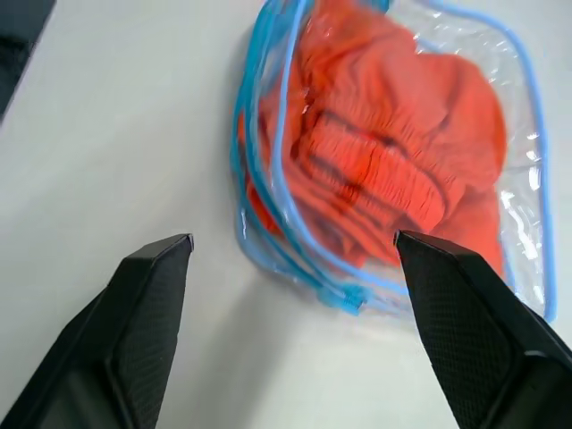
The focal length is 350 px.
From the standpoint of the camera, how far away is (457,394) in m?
0.07

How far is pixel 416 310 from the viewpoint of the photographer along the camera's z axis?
0.09m

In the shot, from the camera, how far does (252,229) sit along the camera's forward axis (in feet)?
0.59

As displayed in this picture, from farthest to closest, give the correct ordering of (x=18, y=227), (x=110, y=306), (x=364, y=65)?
1. (x=364, y=65)
2. (x=18, y=227)
3. (x=110, y=306)

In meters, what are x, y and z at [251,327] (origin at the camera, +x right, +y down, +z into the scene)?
(-0.013, 0.053, 0.163)

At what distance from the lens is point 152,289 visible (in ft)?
0.23

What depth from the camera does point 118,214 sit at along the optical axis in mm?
161

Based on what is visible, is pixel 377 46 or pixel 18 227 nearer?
pixel 18 227

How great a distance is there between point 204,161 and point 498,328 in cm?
15.7

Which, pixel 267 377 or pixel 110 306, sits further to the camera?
pixel 267 377

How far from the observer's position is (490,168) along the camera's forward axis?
8.26 inches

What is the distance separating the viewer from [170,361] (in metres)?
0.08

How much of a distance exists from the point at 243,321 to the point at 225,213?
2.14 inches

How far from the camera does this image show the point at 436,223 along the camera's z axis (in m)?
0.17

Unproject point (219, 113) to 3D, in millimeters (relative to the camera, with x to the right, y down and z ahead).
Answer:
(-35, -58, 203)

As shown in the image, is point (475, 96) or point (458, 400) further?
point (475, 96)

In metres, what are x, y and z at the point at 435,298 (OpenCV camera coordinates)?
(0.035, 0.019, 0.079)

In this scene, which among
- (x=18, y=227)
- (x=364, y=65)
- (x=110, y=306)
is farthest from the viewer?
(x=364, y=65)

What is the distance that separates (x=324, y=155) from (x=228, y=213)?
57mm

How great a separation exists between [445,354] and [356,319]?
0.11m

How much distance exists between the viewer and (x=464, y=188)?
0.19 meters

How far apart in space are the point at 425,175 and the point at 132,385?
159 millimetres

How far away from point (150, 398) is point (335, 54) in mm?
180
